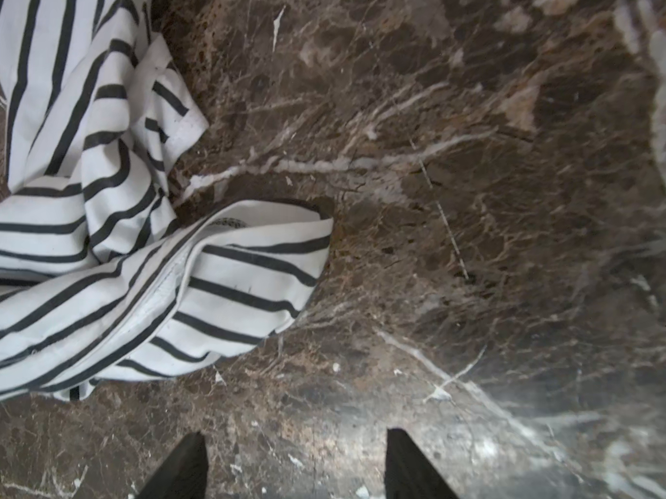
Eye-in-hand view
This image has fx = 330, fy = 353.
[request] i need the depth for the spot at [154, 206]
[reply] Looks like 166 millimeters.
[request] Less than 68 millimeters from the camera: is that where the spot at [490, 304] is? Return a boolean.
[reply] False
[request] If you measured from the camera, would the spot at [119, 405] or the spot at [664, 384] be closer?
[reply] The spot at [664, 384] is the nearer one.
